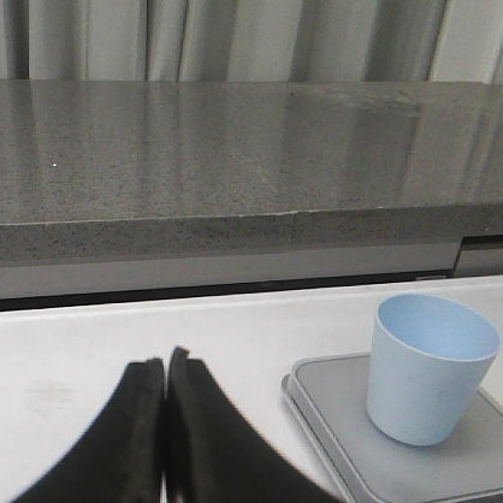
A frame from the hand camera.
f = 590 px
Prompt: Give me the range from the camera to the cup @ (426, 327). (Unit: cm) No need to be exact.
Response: Its depth is about 41 cm.

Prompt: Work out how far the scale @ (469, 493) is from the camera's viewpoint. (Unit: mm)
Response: Its depth is about 368 mm.

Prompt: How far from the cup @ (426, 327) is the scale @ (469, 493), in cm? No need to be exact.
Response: ~11 cm

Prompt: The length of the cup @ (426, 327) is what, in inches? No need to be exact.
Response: Maybe 4 in.

